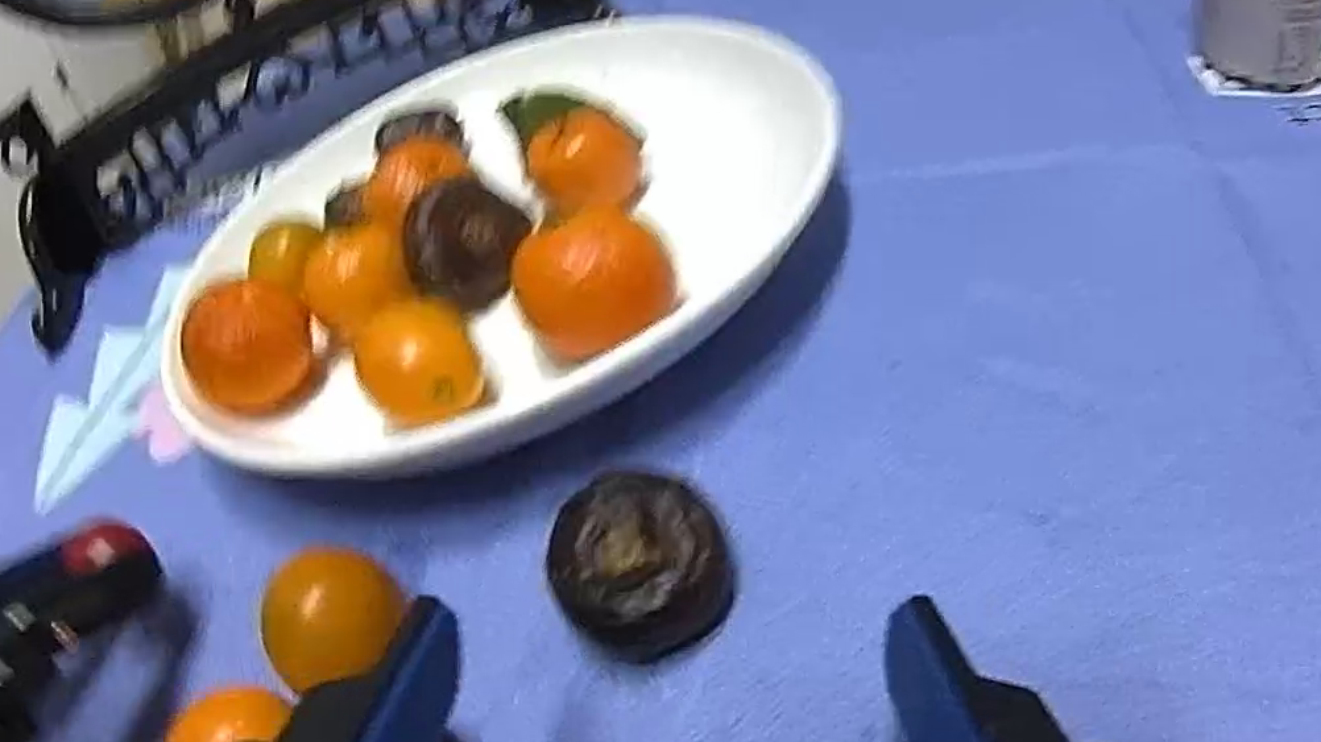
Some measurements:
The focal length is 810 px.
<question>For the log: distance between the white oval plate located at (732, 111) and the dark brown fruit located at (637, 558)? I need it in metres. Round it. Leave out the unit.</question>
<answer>0.20</answer>
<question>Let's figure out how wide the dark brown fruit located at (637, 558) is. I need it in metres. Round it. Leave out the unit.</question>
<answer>0.04</answer>
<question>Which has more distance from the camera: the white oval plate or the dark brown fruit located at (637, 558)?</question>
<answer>white oval plate</answer>
